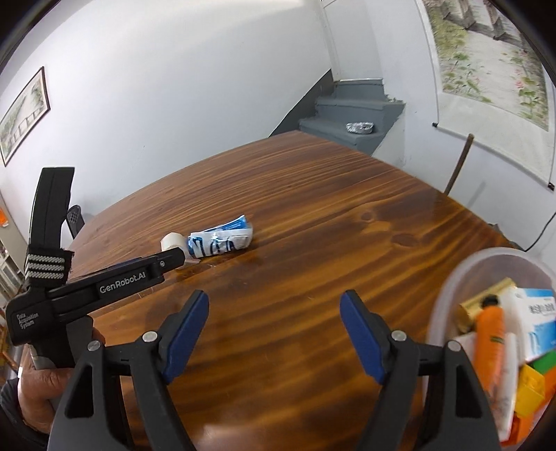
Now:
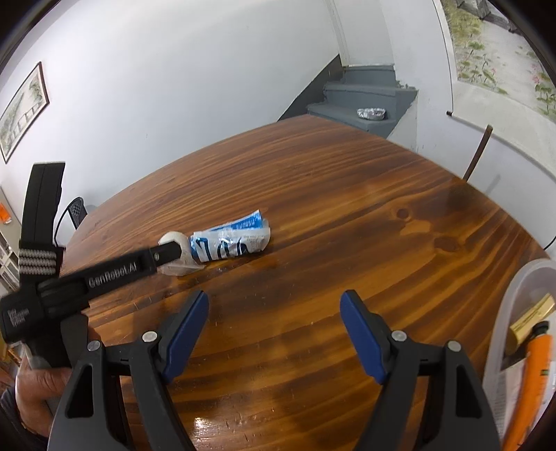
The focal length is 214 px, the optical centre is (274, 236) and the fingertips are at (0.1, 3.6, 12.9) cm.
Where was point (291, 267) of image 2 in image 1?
[270, 260]
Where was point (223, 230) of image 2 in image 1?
[215, 231]
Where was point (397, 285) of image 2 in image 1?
[354, 272]
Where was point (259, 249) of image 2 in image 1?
[244, 246]
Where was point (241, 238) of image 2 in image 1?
[230, 237]
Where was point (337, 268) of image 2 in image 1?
[306, 259]
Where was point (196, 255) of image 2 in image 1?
[192, 252]
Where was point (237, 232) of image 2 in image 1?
[226, 232]
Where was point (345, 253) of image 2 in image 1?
[314, 248]
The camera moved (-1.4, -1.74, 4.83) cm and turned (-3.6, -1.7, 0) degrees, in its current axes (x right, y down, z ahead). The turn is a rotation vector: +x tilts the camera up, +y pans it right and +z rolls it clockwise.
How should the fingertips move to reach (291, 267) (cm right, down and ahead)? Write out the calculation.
In image 1: (270, 260)
Lens distortion: small
Corrected for the turn = (270, 260) rotated by (3.6, 1.7, 0) degrees = (276, 246)
Shift in y = 246 − 267 = -21 px
Pixels from centre = 246 − 236 = 10 px
Depth = (focal length × move down − pixels from centre × move ahead) ÷ shift = (214 × (-1.74) − 10 × 4.83) ÷ (-21) = (-372.36 − 48.3) ÷ (-21) = -420.66 ÷ (-21) = 20.0 cm
Right of the camera = (x − centre x) × depth ÷ focal length = (291 − 274) × 20.0 ÷ 214 = 1.6 cm
Down from the camera = (y − centre y) × depth ÷ focal length = (267 − 236) × 20.0 ÷ 214 = 2.9 cm
From the fingertips = (right, down, depth) − fingertips = (1.6, 2.9, 20.0) − (0.1, 3.6, 12.9) = (1.5, -0.7, 7.1) cm
Would closing now pinch that exact spot? no
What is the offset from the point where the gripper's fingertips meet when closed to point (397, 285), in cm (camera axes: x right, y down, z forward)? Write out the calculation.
In image 1: (354, 272)
Lens distortion: too large to triangulate
Depth by eye ≈ 15.1 cm
Right of the camera ≈ 10.1 cm
Down from the camera ≈ 4.0 cm
From the fingertips = (right, down, depth) − fingertips = (10.1, 4.0, 15.1) − (0.1, 3.6, 12.9) = (10.0, 0.4, 2.2) cm
Would closing now pinch that exact spot? no
